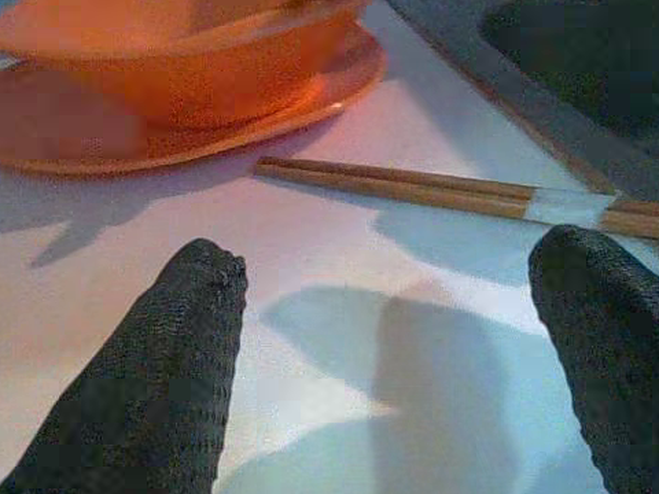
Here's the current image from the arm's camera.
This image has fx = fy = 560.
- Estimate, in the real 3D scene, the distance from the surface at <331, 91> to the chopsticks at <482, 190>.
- approx 4.3 in
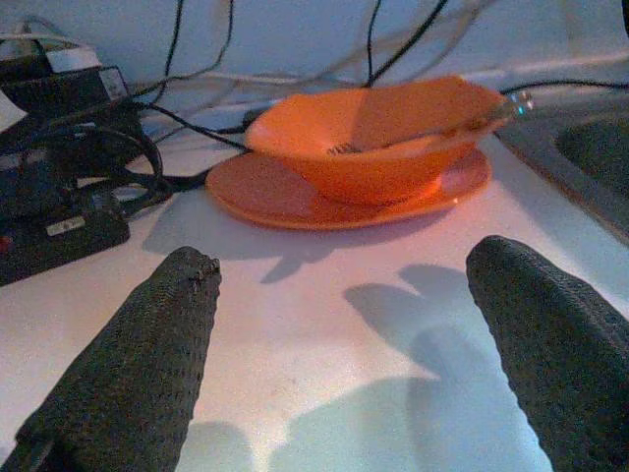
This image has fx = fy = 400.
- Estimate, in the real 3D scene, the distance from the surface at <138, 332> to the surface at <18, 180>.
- approx 9.9 in
